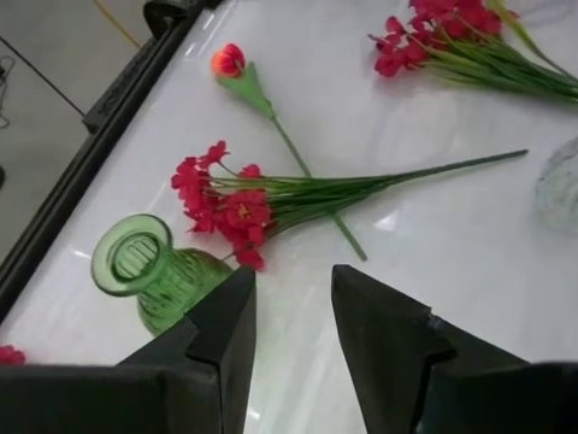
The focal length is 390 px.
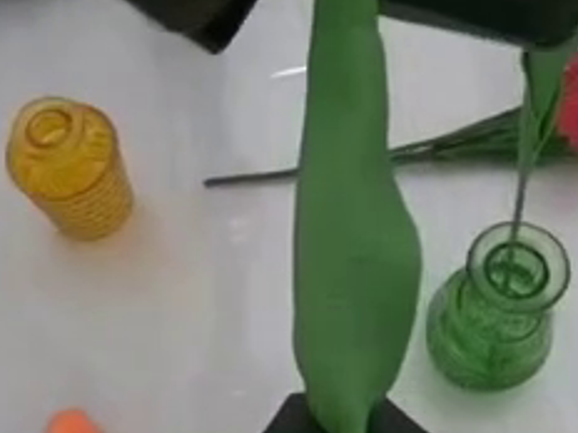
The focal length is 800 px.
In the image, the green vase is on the right.
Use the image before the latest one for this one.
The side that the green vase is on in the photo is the left.
